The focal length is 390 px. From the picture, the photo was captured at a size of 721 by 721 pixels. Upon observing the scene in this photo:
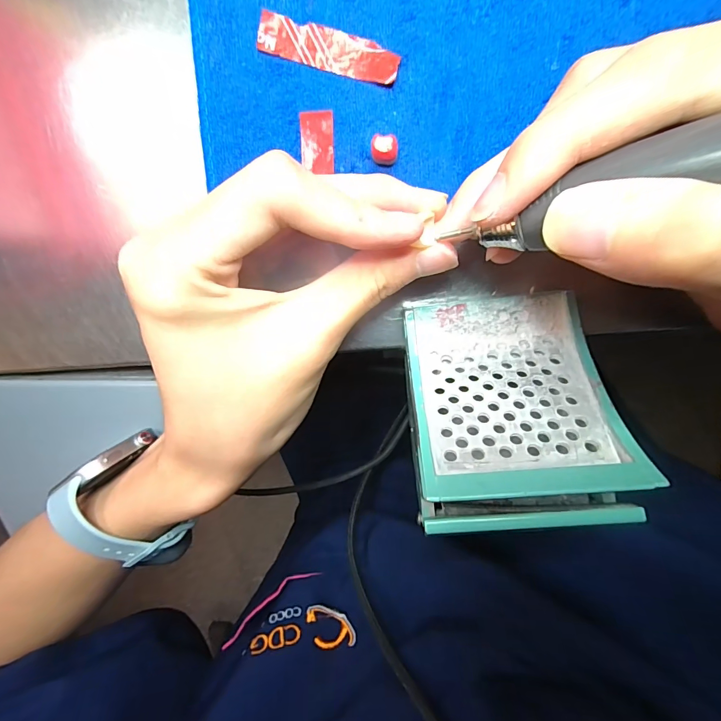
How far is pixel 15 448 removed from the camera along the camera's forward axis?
0.282 metres

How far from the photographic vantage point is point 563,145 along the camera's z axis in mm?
89

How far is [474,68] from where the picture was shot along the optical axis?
15.6cm

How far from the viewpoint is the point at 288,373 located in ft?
0.433

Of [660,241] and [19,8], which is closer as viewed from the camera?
[660,241]

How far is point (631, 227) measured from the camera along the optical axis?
80mm

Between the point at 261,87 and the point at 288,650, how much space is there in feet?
0.916

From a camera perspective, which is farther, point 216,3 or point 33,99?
point 33,99

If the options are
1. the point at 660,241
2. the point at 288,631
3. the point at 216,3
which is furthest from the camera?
the point at 288,631

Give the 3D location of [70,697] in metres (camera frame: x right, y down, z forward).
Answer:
(-0.154, 0.179, 0.202)

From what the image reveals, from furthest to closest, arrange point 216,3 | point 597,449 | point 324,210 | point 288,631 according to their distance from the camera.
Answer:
point 288,631 > point 216,3 > point 597,449 > point 324,210

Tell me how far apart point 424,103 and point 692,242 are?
127 millimetres

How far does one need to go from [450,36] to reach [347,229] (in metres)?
0.109

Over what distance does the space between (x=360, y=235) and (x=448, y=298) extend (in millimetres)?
80

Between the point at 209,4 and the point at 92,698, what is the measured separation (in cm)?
34.4

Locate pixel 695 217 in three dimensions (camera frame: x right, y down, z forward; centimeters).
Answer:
(6.3, -2.7, 7.2)

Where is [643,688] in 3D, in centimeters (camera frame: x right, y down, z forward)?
(10.3, 12.0, 14.0)

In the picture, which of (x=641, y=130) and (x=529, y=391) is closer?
(x=641, y=130)

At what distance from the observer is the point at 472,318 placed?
173mm

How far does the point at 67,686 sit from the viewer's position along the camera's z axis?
205mm

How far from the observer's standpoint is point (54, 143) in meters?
0.239

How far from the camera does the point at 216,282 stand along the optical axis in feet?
0.378

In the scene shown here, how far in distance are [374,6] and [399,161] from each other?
0.058m
